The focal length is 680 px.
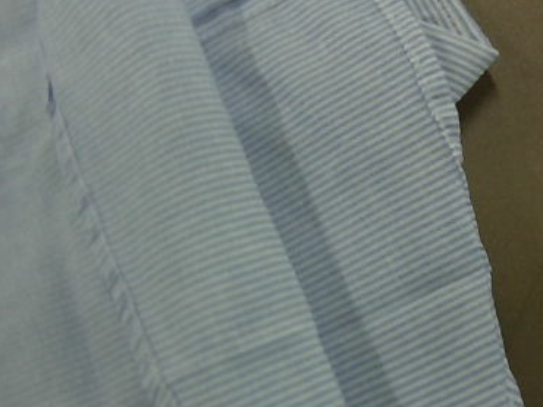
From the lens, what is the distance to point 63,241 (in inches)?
8.46

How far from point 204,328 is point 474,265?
7.7 cm

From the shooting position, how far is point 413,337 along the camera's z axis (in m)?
0.189

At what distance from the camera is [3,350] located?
0.701 ft

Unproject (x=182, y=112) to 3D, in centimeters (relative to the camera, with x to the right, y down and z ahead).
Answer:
(-2.5, -2.6, 20.1)

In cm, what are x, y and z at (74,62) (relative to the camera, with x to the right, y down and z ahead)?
(-6.1, -4.4, 22.0)

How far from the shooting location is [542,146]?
201mm

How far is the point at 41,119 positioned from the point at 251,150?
2.68 inches

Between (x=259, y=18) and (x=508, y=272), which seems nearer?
(x=508, y=272)

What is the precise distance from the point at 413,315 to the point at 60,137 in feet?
0.397

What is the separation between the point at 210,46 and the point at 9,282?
0.314ft

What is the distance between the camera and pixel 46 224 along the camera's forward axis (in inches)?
8.59

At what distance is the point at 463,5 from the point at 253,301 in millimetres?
116

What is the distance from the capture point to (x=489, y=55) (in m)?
0.204

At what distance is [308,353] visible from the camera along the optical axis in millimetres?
180

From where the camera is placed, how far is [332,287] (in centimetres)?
19.8

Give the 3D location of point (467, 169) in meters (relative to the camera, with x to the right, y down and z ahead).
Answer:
(0.061, -0.010, 0.205)

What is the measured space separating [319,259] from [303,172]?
1.06 inches

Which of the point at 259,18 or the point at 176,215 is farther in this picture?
the point at 259,18

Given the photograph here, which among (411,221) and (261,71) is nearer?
(411,221)

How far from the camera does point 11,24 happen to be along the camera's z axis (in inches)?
9.30
